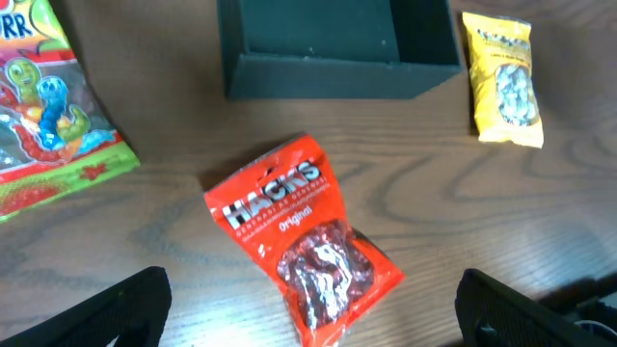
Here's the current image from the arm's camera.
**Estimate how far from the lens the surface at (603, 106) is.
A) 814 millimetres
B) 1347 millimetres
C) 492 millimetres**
C) 492 millimetres

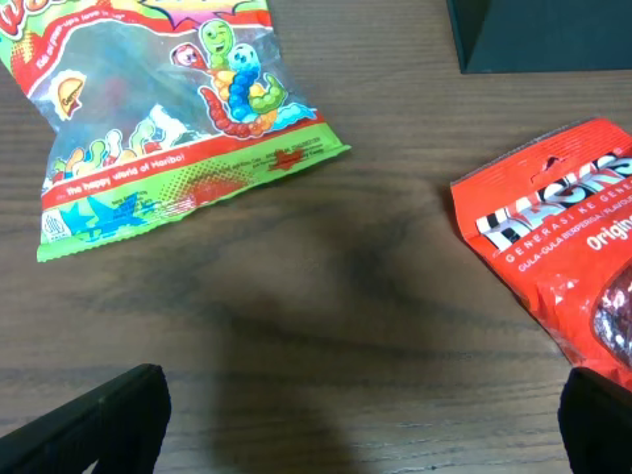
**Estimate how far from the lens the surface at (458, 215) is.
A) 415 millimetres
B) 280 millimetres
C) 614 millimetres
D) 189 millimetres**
D) 189 millimetres

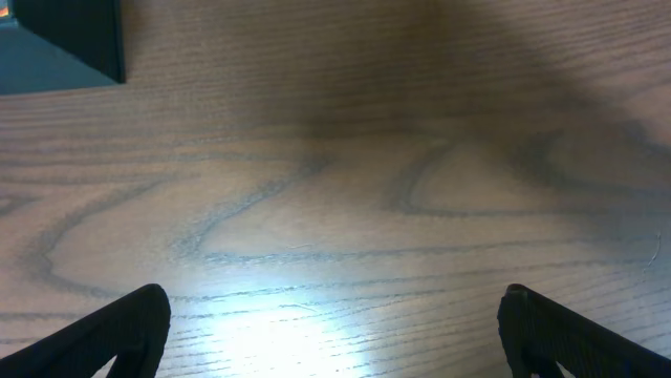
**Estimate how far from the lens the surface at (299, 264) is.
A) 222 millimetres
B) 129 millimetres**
A) 222 millimetres

